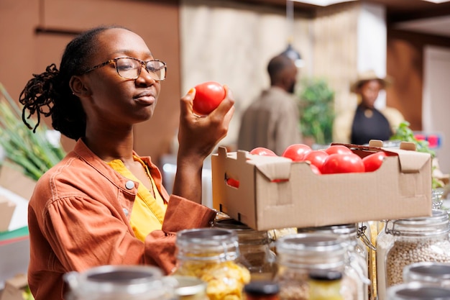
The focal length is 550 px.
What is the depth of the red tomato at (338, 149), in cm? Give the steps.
Edges: (324, 150), (350, 149)
Real size: about 5.5 cm
Size in pixels = sqrt((350 - 324)^2 + (150 - 149)^2) = 26 px
Distance from the camera = focal length * real size / size in pixels = 550 * 5.5 / 26 = 116.3 cm
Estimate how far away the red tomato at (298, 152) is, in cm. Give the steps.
Edges: (284, 151), (311, 150)
Real size: about 5.8 cm
Size in pixels = sqrt((311 - 284)^2 + (151 - 150)^2) = 27 px
Distance from the camera = focal length * real size / size in pixels = 550 * 5.8 / 27 = 118.1 cm
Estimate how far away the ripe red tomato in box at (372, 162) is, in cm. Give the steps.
Edges: (363, 163), (386, 156)
Real size: about 4.6 cm
Size in pixels = sqrt((386 - 363)^2 + (163 - 156)^2) = 24 px
Distance from the camera = focal length * real size / size in pixels = 550 * 4.6 / 24 = 105.4 cm
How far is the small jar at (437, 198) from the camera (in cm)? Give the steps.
Edges: (437, 188), (437, 209)
Real size: about 5.0 cm
Size in pixels = 209 - 188 = 21 px
Distance from the camera = focal length * real size / size in pixels = 550 * 5.0 / 21 = 131.0 cm
